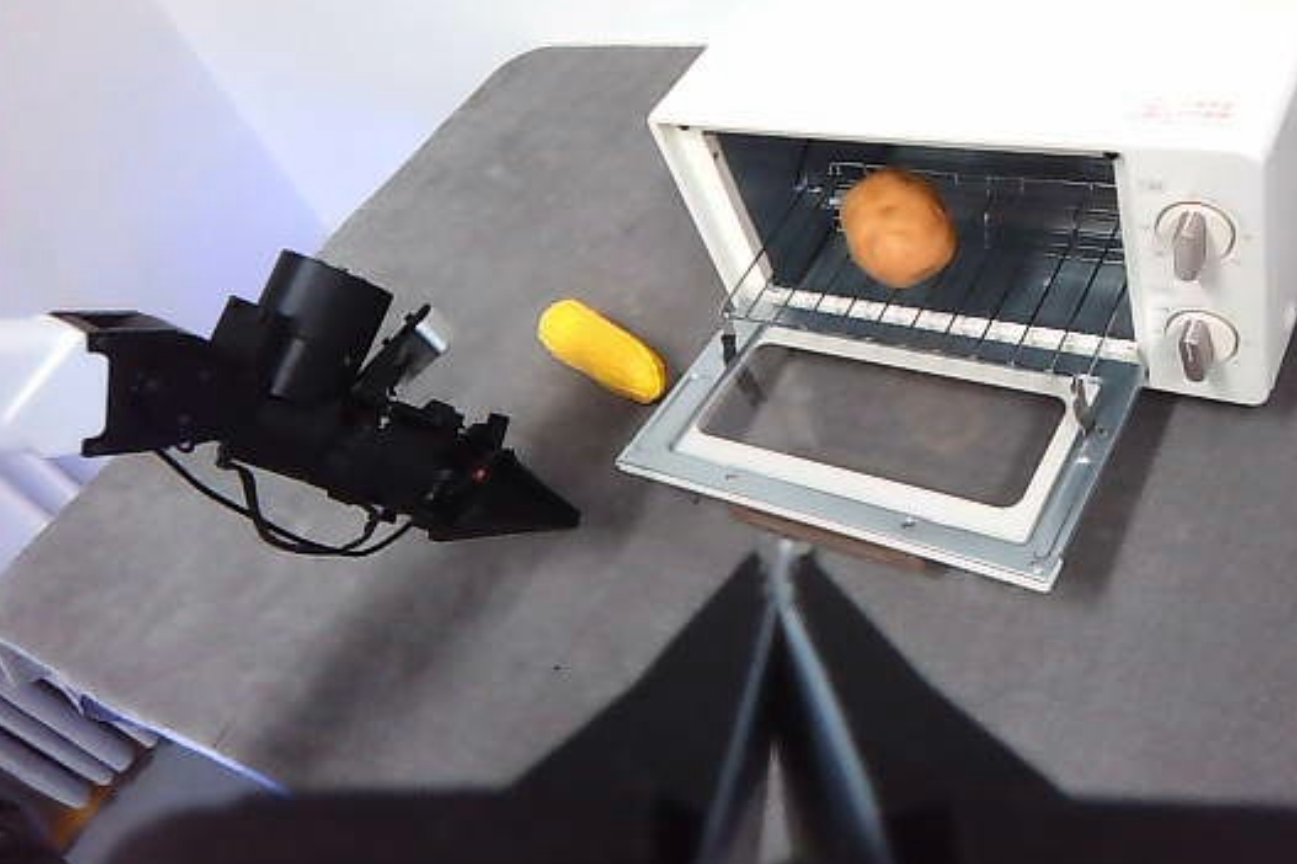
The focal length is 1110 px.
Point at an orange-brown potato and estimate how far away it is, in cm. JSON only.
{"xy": [901, 242], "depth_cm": 64.6}
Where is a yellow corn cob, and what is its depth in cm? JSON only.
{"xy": [579, 336], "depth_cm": 81.9}
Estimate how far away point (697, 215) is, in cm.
74.1
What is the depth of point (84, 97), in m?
1.52
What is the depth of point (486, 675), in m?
0.68
